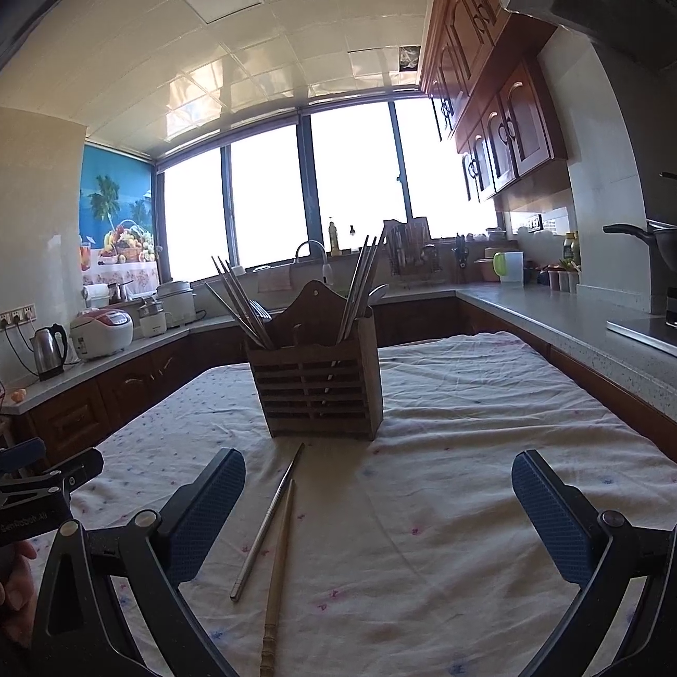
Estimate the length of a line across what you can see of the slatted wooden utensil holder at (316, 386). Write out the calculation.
Real size ~ 19.0 cm
Edges: (305, 285), (320, 435)
Size in pixels = sqrt((320 - 305)**2 + (435 - 285)**2) = 151 px
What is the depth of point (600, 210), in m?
0.663
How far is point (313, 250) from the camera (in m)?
2.019
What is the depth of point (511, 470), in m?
0.262
